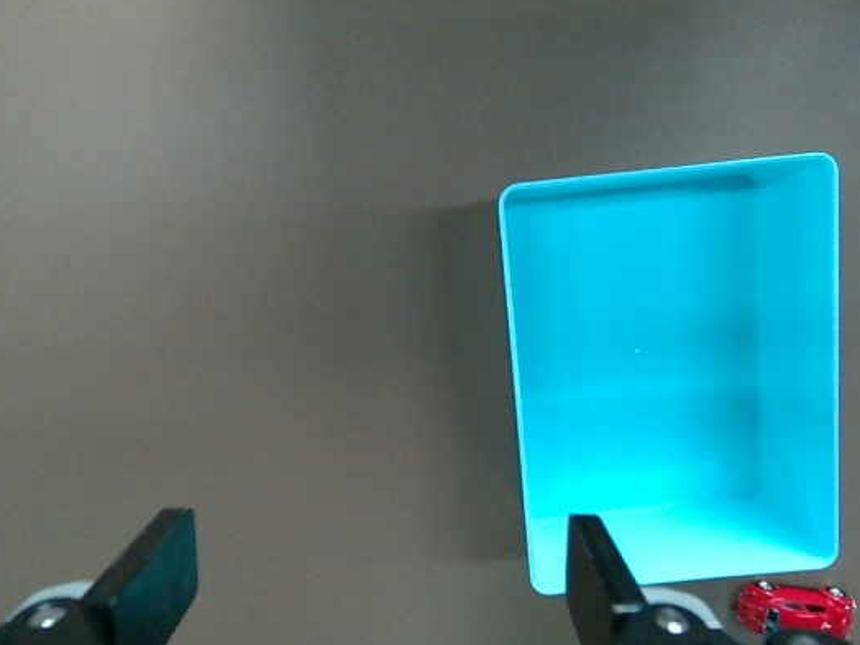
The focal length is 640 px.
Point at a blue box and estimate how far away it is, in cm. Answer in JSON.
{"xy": [672, 292], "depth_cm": 56.2}
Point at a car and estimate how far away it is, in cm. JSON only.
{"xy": [770, 606], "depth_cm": 58.1}
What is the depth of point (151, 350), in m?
0.57
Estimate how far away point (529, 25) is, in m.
0.53
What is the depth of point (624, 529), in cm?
56.6
